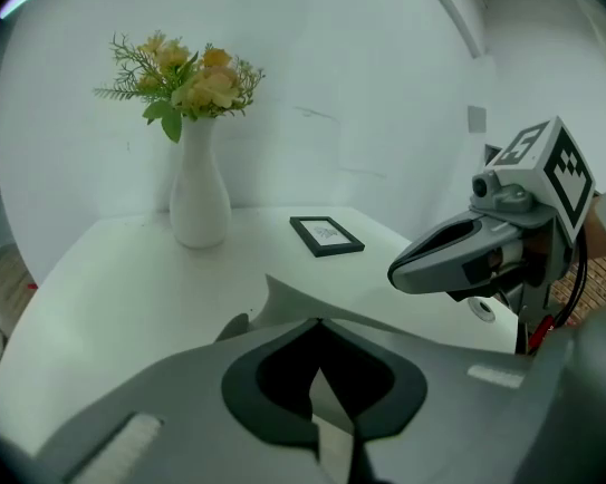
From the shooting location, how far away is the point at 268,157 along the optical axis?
424 mm

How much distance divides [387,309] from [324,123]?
20.00 inches

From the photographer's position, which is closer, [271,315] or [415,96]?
[271,315]

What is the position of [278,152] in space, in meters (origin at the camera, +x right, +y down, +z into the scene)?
(-0.069, -0.245, 0.428)

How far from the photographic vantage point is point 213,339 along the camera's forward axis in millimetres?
143

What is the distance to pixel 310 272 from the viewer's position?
0.256 metres

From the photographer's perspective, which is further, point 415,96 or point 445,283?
point 415,96

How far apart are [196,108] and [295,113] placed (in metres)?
0.324

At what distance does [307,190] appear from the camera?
521mm

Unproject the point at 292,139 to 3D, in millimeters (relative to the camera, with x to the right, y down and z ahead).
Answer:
(-31, -284, 427)

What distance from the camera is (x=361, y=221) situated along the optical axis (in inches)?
19.69

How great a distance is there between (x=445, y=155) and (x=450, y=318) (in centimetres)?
116.4

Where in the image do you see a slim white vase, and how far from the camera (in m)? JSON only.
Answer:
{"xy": [199, 199], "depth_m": 0.226}

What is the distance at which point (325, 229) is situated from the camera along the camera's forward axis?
0.383 metres

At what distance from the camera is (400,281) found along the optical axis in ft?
0.407

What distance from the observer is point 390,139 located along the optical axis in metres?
0.569

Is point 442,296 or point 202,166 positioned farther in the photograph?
point 442,296

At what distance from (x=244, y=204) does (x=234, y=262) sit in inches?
9.93
